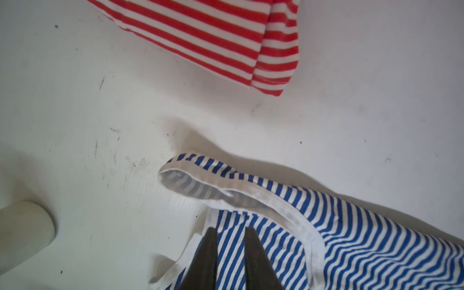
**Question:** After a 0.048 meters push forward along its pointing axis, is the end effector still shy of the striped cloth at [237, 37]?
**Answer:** yes

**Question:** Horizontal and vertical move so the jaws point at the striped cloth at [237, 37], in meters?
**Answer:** right: 0.006 / up: 0.099

